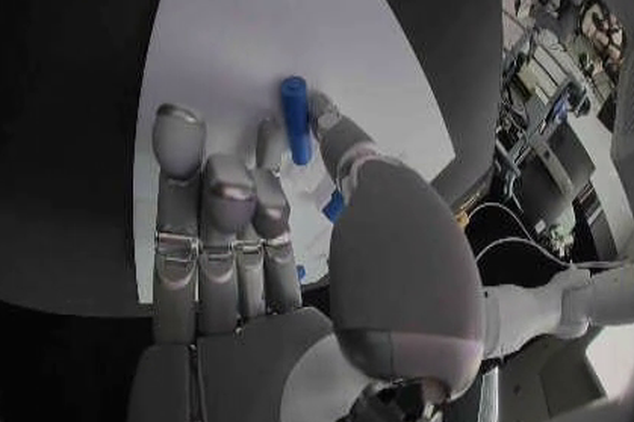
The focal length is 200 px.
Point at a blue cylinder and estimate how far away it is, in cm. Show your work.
Pixel: (294, 91)
Edges: (292, 78), (302, 163)
Size in the image = √((302 - 292)² + (163 - 78)²) = 86 px
Real size ≈ 4.9 cm
Distance = focal length × real size / size in the image = 200 × 4.9 / 86 = 11.4 cm
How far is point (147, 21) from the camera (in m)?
0.064
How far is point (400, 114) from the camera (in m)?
0.164
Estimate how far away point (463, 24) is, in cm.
11.5
